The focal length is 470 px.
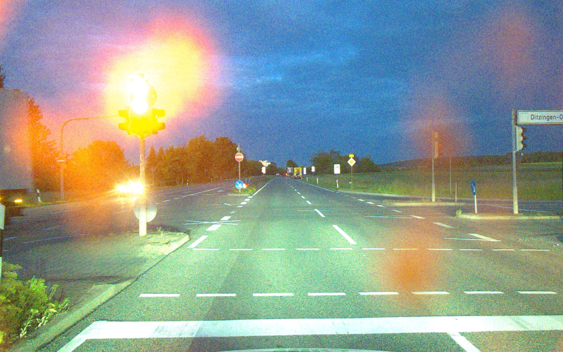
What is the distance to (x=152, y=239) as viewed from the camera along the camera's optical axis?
10227 millimetres

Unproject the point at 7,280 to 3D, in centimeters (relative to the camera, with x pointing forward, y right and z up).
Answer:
(460, -271, -99)

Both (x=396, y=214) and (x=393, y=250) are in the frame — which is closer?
(x=393, y=250)

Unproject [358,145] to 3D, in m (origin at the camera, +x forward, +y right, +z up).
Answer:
(45.81, 6.96, 2.59)

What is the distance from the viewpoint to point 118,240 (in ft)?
33.3

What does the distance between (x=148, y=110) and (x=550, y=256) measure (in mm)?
8732

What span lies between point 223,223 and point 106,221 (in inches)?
176

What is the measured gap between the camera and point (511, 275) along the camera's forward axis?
24.1ft

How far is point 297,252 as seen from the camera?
9.36 meters

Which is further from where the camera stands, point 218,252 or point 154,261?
point 218,252

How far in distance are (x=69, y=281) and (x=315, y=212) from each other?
13.5 m

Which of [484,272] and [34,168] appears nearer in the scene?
[484,272]

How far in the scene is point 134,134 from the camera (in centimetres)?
1062

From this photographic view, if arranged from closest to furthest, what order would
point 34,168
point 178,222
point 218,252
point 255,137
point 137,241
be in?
point 218,252, point 137,241, point 34,168, point 178,222, point 255,137

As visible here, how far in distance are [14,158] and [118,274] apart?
8.51 meters

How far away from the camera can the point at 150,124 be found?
1061cm

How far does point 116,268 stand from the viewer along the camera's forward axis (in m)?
7.60

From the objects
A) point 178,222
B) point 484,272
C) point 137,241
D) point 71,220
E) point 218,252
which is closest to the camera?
point 484,272

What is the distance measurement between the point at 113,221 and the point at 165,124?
23.5 ft

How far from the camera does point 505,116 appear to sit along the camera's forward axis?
1800cm

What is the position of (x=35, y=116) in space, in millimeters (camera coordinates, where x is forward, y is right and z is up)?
(14269, -7555, 1631)

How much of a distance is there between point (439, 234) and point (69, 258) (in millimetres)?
8945

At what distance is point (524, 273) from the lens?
7.55m
